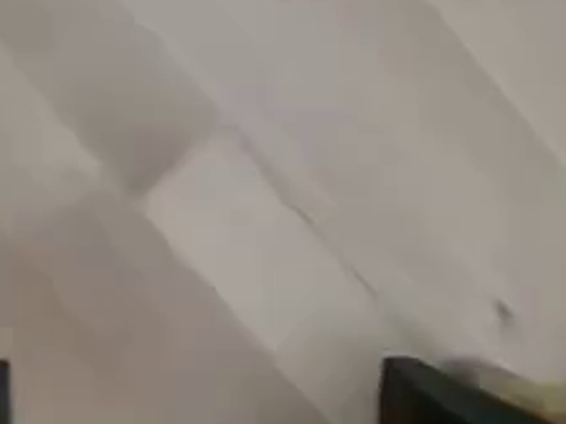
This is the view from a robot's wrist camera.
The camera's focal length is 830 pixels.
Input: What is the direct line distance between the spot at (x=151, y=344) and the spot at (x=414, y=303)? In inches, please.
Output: 4.2 inches
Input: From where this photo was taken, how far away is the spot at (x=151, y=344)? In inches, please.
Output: 12.3 inches
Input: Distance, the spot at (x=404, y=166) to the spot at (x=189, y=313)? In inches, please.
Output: 4.1 inches
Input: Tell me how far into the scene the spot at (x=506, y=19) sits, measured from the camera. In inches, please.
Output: 13.9 inches
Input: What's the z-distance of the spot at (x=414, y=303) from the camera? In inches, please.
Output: 13.4 inches
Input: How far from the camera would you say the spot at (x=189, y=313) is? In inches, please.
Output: 12.4 inches
